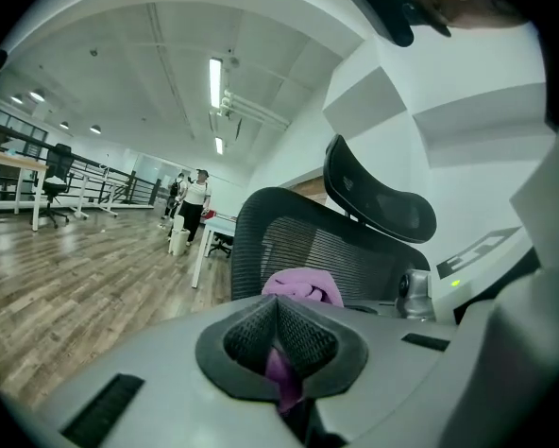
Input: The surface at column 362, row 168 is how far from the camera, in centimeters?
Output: 24.8 cm.
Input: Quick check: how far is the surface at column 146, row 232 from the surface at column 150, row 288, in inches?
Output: 78.9 in.
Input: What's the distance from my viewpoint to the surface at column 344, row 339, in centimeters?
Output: 5.2 cm.
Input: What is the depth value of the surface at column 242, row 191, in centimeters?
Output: 447.7 cm.
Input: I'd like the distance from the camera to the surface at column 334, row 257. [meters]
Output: 0.233 m.
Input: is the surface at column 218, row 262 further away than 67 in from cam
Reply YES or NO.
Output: YES.
